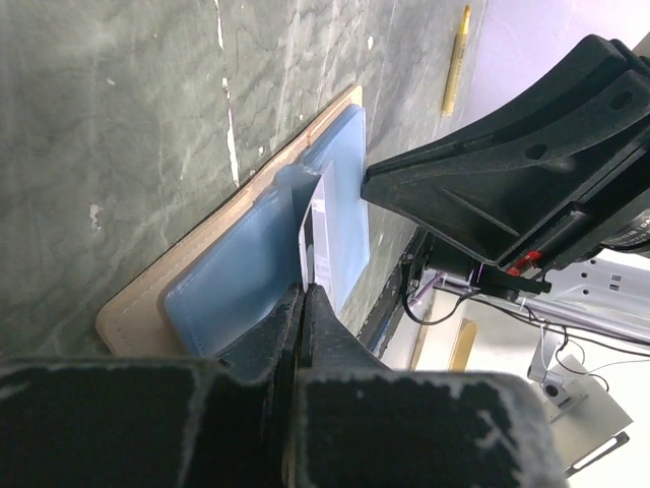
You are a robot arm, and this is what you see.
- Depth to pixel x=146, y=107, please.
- Roughly 8.9 centimeters.
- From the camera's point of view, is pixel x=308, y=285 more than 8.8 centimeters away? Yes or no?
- Yes.
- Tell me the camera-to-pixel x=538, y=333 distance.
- Roughly 100.0 centimeters.
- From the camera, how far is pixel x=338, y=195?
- Roughly 18.3 centimeters.
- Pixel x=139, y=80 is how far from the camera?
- Roughly 8.6 centimeters.
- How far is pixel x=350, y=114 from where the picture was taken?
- Roughly 18.4 centimeters.
